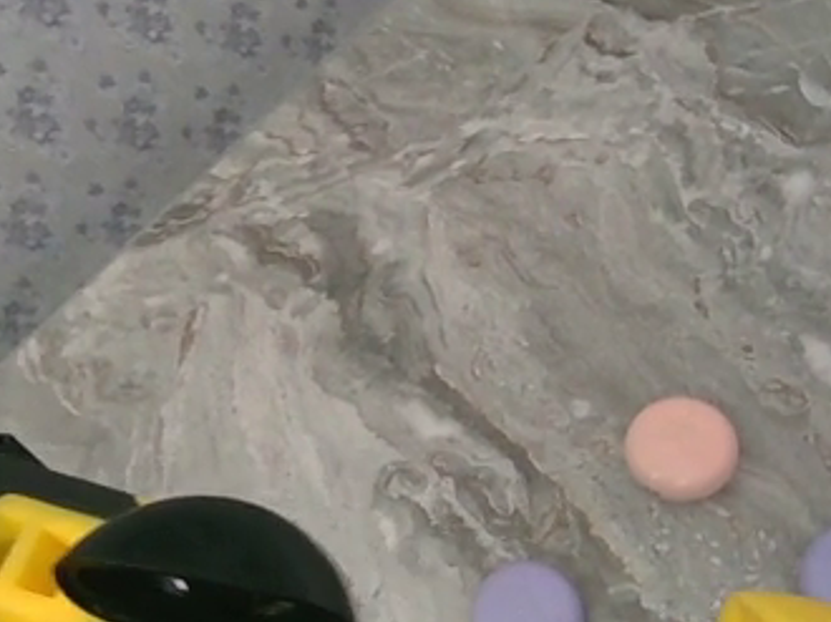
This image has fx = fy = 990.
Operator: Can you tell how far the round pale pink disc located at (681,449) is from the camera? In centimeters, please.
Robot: Maybe 44.5 centimeters.
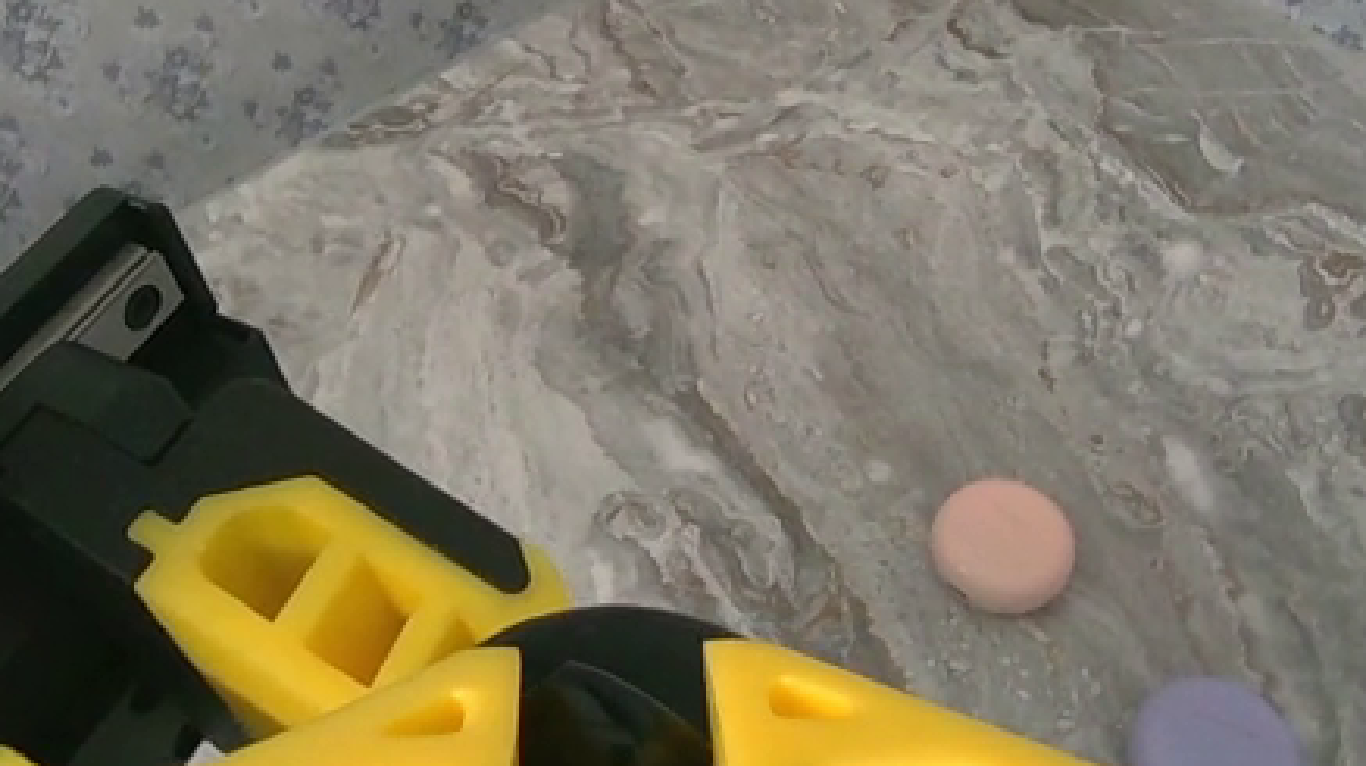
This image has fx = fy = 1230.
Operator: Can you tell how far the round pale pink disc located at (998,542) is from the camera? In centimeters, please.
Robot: Maybe 43.1 centimeters.
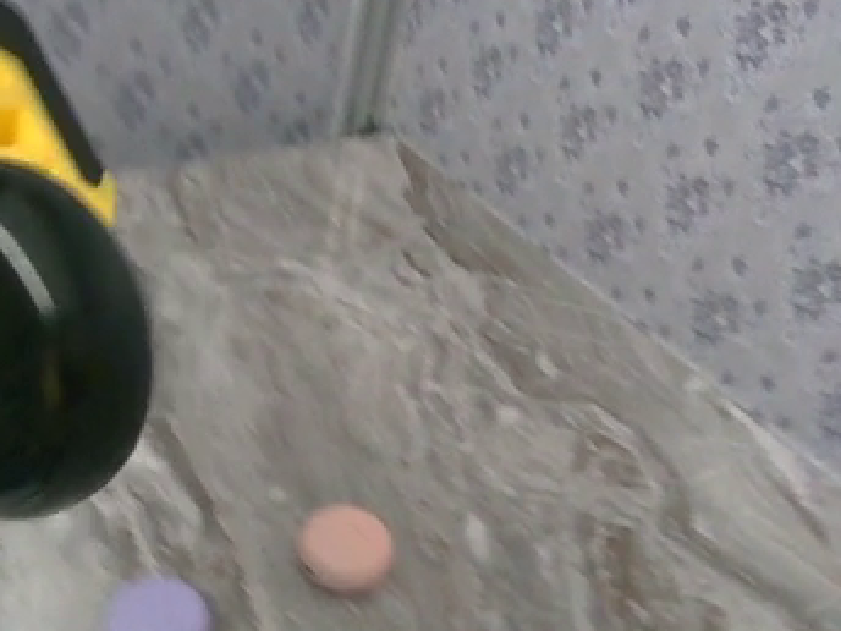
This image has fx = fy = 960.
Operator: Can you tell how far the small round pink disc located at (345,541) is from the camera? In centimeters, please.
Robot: Maybe 49.3 centimeters.
